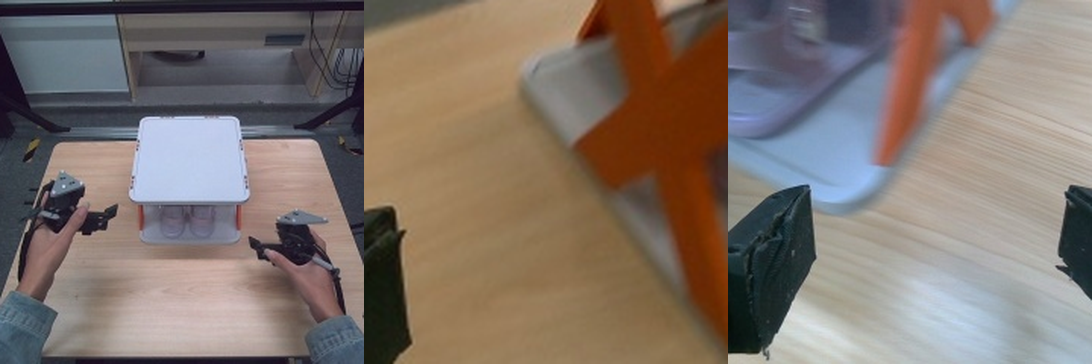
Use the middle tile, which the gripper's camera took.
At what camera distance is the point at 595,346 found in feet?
0.818

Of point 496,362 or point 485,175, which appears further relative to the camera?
point 485,175

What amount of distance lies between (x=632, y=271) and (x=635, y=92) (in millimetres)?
93

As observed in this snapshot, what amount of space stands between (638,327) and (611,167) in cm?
7.5

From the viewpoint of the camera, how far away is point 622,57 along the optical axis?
216 mm

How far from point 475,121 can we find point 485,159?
31mm

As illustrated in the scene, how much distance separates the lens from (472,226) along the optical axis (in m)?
0.297

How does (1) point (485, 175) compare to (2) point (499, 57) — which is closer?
(1) point (485, 175)

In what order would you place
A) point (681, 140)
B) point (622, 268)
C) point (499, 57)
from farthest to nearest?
point (499, 57) > point (622, 268) > point (681, 140)

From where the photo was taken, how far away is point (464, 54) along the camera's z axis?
39.1 centimetres

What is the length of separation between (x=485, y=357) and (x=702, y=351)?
0.093 metres

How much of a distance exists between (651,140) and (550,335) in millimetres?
97

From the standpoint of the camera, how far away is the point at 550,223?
29.4 centimetres

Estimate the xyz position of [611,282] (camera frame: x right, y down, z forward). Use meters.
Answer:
(0.031, 0.047, 0.269)

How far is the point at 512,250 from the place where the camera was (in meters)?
0.285

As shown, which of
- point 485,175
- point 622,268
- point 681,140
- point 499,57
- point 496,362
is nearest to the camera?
point 681,140

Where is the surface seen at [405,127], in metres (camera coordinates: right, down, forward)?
(-0.081, -0.032, 0.349)

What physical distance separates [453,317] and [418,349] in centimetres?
2.0

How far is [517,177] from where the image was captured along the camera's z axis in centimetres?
31.7

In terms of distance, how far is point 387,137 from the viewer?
0.343 metres

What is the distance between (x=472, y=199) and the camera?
30.9cm

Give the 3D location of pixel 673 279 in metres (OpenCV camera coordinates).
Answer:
(0.057, 0.044, 0.256)
